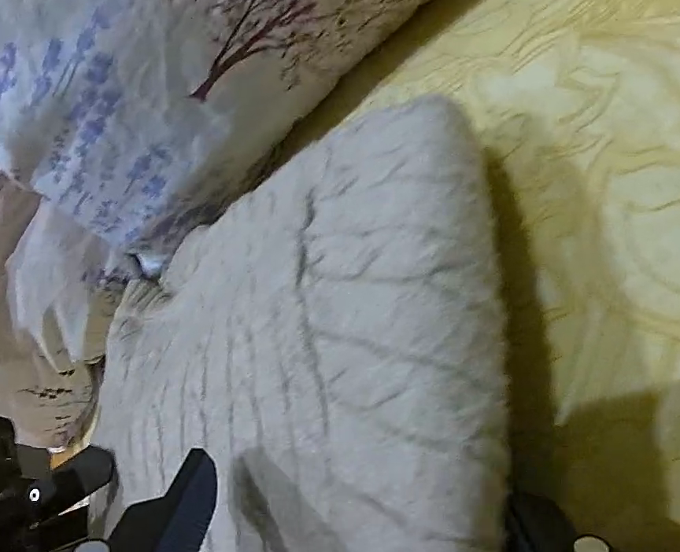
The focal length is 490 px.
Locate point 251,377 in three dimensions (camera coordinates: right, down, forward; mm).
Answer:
(-23, 26, 123)

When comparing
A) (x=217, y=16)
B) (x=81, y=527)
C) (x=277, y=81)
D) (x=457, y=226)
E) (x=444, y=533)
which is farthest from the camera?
(x=81, y=527)

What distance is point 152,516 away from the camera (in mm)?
80

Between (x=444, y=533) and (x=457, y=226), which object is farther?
(x=457, y=226)

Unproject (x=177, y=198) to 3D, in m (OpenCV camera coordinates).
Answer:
(-0.077, -0.038, 0.221)

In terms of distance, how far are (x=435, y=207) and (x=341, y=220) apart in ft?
0.086

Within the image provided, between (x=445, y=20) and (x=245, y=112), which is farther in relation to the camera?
(x=245, y=112)

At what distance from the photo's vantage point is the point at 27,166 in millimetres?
209

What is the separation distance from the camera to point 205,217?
0.798 ft

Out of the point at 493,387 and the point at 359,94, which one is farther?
the point at 359,94

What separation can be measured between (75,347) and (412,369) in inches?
13.50

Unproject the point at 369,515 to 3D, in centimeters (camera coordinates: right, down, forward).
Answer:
(0.6, 4.5, 8.3)

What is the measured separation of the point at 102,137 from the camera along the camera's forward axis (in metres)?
0.190

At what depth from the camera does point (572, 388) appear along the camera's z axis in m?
0.099

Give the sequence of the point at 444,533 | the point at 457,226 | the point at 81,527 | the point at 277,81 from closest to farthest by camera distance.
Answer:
the point at 444,533
the point at 457,226
the point at 277,81
the point at 81,527

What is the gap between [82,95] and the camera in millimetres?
170

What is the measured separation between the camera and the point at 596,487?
8.7 centimetres

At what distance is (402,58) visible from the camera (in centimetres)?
17.7

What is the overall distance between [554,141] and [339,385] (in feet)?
0.280

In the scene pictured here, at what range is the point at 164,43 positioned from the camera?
0.502 feet

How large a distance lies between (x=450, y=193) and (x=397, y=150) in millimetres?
18

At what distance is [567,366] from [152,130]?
17.8 centimetres

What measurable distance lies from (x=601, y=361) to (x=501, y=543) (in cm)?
4.7
